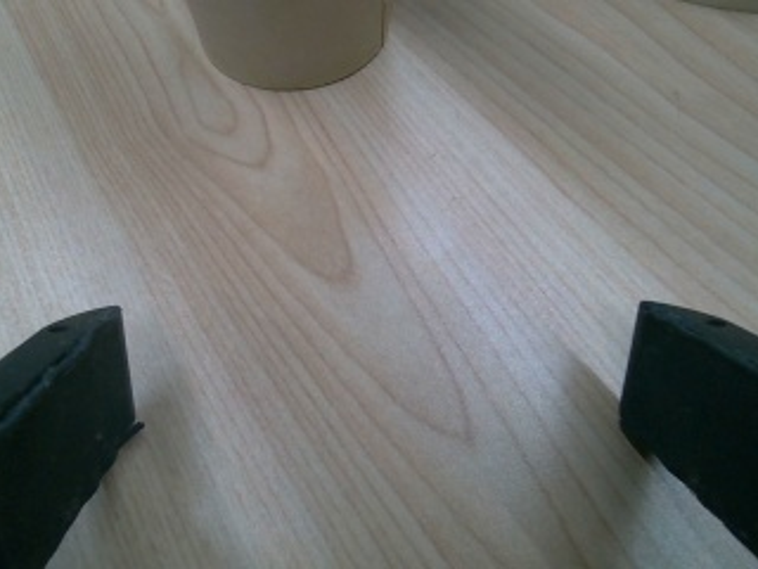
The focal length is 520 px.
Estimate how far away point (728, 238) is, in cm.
11.4
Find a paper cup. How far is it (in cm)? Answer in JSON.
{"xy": [285, 43], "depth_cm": 12.2}
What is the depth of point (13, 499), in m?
0.054
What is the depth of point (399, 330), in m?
0.104
